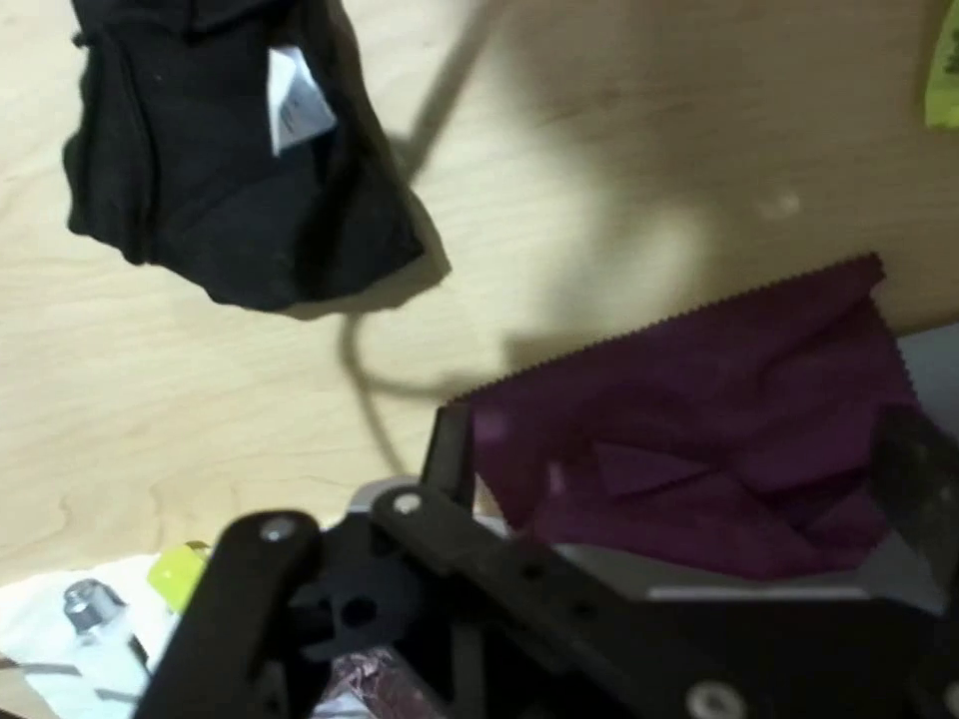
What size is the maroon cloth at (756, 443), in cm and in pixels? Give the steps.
Actual size ≈ 16.5 cm
Endpoints: (508, 521), (914, 394)
Apparent size = √((914 − 508)² + (521 − 394)²) = 425 px
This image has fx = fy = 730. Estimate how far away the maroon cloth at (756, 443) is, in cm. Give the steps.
Depth = focal length × actual size ÷ apparent size = 730 × 16.5 ÷ 425 = 28.3 cm
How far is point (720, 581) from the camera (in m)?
0.30
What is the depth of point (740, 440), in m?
0.28
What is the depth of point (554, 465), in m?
0.30
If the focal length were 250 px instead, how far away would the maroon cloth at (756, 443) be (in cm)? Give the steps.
Depth = focal length × actual size ÷ apparent size = 250 × 16.5 ÷ 425 = 9.7 cm
